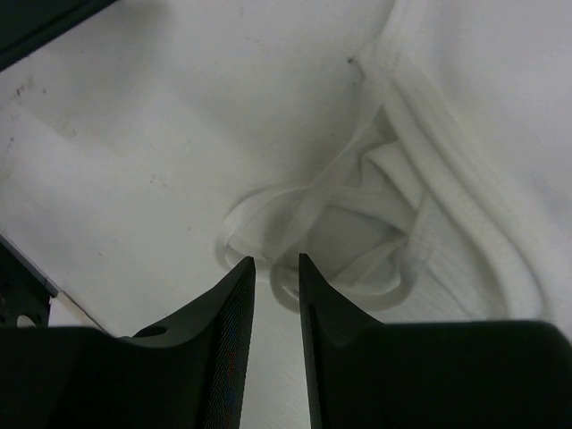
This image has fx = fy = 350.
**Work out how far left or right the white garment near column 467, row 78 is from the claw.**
The TCP must translate sideways to align with the white garment near column 467, row 78, by 6.0 cm right.

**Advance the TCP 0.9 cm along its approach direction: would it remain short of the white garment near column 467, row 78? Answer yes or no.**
Yes.

